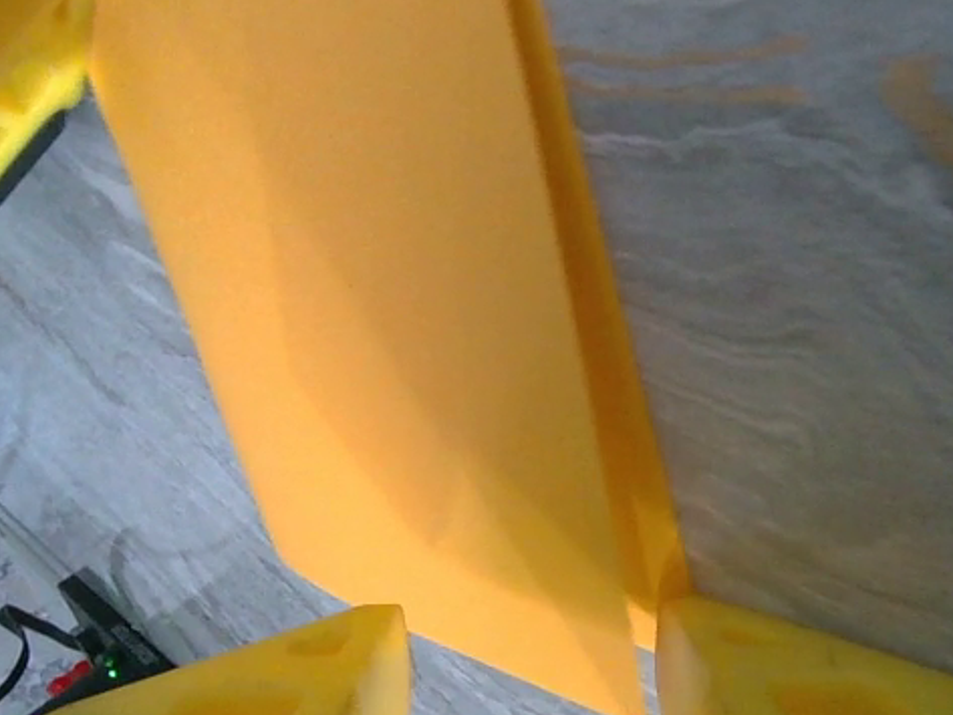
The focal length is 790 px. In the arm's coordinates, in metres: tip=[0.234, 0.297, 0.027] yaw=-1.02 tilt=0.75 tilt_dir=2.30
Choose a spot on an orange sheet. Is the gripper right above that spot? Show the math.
Orange sheet: at (329, 77)
Where the gripper would land: (586, 587)
Offset right in the picture: about -0.037 m
Offset up in the picture: about 0.058 m
Picture right, in the arm's axes = (cos(yaw), sin(yaw)) = (cos(-1.02), sin(-1.02)) = (0.523, -0.852)
Picture up, in the arm's axes = (-sin(yaw), cos(yaw)) = (0.852, 0.523)
Move = offset right * picture right + offset up * picture up = -0.037 * (0.523, -0.852) + 0.058 * (0.852, 0.523) = (0.030, 0.062) m
Target = tip + move = (0.234, 0.297) + (0.030, 0.062) = (0.264, 0.359) m
Length of the move = sqrt(0.030^2 + 0.062^2) = 0.069 m
Lined up (within 0.02 m)? 0.069 >= 0.02, so no
